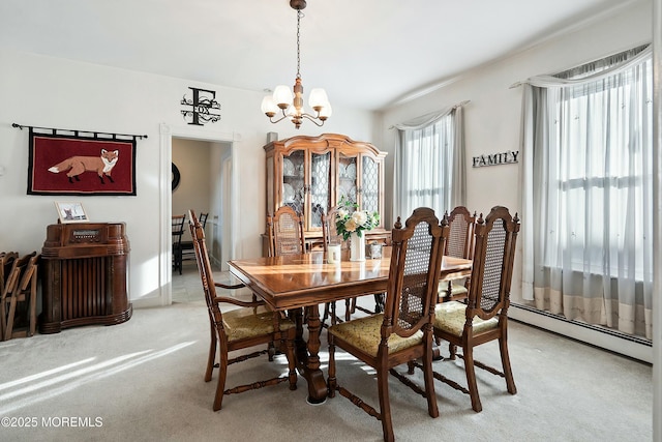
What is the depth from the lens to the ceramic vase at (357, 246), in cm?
261.9
